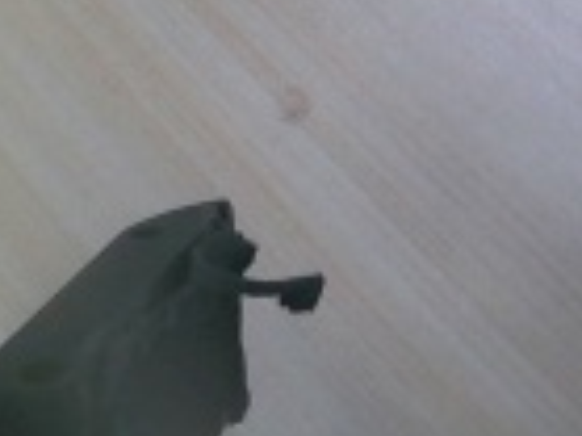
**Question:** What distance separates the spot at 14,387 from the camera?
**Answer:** 70 mm

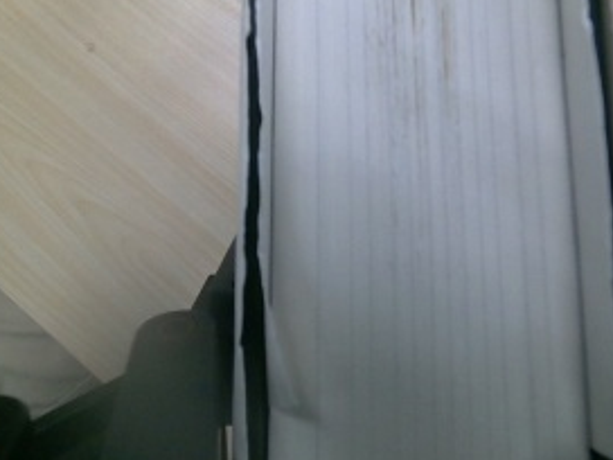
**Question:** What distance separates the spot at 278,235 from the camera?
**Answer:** 65 mm

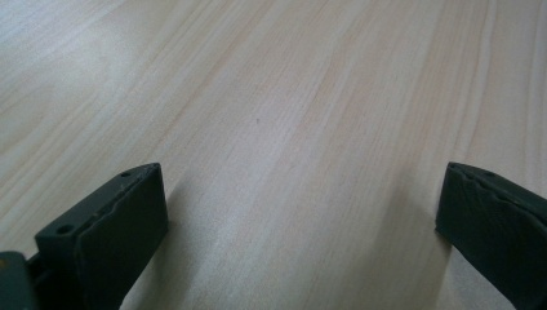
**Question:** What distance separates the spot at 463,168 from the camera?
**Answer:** 76 mm

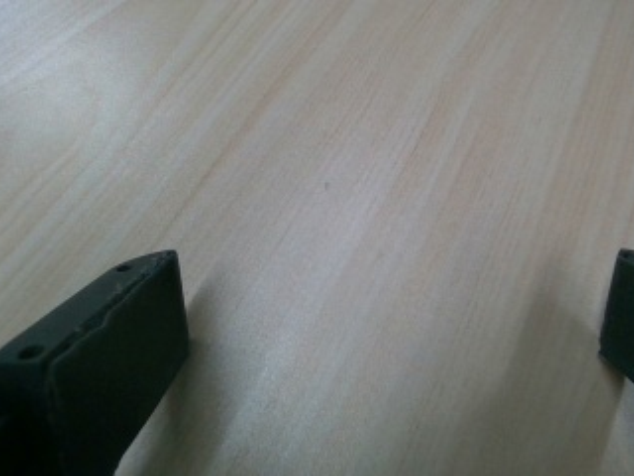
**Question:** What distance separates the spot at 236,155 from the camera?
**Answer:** 125 mm

